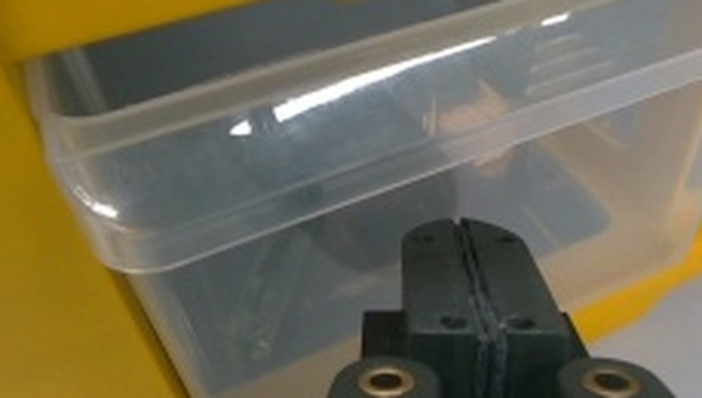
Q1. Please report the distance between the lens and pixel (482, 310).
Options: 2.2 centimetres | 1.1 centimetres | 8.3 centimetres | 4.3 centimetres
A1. 8.3 centimetres

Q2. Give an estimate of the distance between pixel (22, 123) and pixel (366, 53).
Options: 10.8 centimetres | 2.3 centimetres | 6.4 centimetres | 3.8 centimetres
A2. 3.8 centimetres

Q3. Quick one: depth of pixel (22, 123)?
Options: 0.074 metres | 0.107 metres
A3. 0.074 metres

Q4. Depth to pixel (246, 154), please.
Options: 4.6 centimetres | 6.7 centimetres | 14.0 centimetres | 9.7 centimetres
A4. 6.7 centimetres

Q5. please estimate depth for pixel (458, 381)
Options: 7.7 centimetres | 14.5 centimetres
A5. 7.7 centimetres

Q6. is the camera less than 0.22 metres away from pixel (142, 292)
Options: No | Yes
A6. Yes

